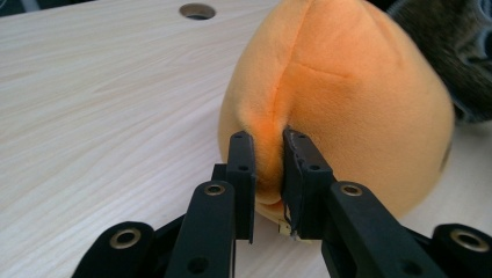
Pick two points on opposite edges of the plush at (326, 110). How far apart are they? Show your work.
Real span ≈ 12.3 cm
Edge pixels: (221, 110), (451, 110)
Span in pixels = 451 - 221 = 230 px
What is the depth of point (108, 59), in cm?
25.9
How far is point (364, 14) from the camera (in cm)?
11.1
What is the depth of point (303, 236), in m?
0.082
